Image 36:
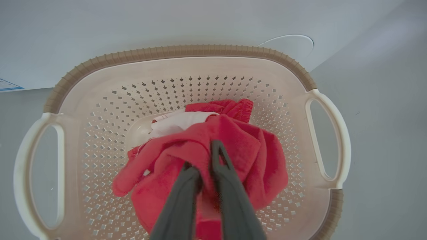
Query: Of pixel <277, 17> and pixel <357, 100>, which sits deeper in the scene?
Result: Pixel <357, 100>
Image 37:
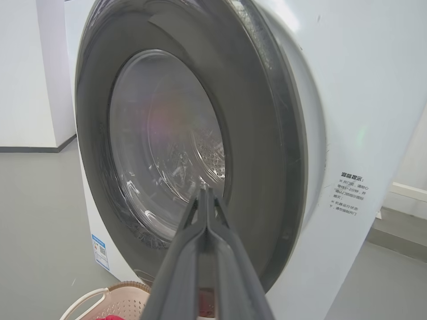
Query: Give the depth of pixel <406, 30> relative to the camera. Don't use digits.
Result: Two hundred four millimetres
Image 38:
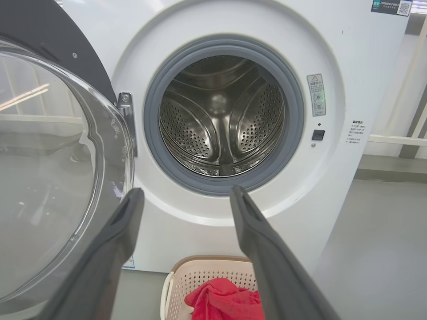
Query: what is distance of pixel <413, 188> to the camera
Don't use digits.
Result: One thousand three hundred five millimetres
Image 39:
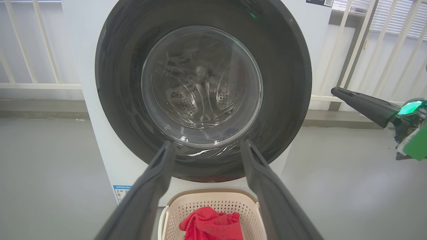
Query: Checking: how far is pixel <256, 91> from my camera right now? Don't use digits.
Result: Four hundred fifty-four millimetres
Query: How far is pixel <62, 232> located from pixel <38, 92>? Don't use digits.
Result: One thousand two hundred eighty millimetres
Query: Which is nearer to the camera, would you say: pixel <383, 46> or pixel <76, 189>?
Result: Pixel <76, 189>
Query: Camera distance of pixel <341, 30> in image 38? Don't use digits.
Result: Three hundred seventy-seven millimetres
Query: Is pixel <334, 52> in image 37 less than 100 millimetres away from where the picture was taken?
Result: No
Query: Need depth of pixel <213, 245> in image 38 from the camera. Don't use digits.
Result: Five hundred eighty millimetres
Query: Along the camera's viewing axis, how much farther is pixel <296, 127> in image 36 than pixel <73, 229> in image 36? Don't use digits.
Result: Eighty-nine millimetres
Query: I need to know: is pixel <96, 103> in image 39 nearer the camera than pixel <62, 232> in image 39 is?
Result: Yes
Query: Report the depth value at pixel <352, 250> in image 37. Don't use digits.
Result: Two hundred sixty-four millimetres
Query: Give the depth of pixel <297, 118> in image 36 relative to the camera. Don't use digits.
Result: Two hundred twenty-eight millimetres
